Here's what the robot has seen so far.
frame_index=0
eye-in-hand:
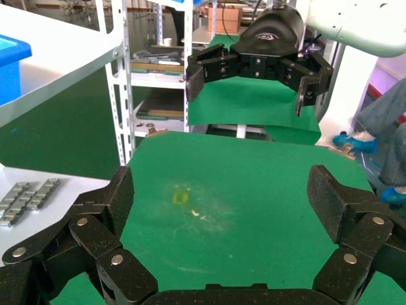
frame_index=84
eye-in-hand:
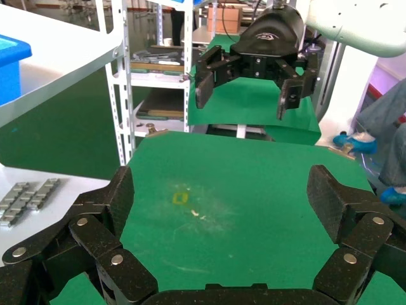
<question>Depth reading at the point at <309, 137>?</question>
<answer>1.363 metres</answer>
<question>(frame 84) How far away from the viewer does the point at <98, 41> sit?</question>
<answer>0.563 metres</answer>
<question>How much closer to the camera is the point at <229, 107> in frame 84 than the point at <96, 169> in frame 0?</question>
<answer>0.492 metres</answer>
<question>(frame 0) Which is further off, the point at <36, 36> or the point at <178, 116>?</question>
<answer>The point at <178, 116></answer>
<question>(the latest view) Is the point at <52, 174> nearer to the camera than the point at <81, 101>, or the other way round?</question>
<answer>The point at <52, 174></answer>
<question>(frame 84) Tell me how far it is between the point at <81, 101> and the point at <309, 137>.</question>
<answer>2.346 metres</answer>
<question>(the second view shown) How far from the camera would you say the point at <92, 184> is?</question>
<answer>0.796 metres</answer>
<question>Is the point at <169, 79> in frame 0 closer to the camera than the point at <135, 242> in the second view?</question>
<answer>No</answer>
